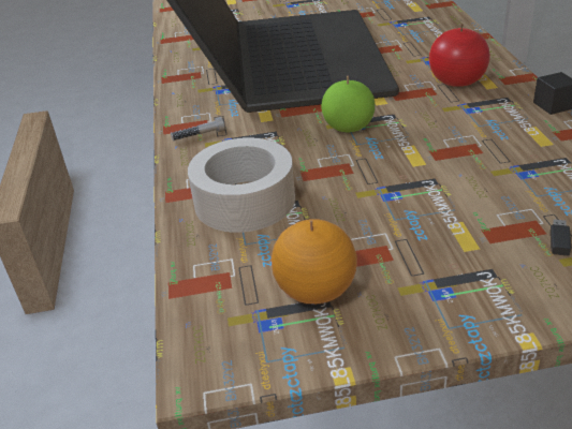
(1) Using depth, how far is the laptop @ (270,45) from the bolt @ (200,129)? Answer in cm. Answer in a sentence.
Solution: The distance is about 27.1 cm.
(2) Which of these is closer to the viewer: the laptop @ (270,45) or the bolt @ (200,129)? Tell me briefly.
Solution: Going with the bolt.
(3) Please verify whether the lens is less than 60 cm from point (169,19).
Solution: no
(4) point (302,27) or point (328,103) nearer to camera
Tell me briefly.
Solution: Should be point (328,103).
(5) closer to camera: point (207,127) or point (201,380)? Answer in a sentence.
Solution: Point (201,380) is nearer.
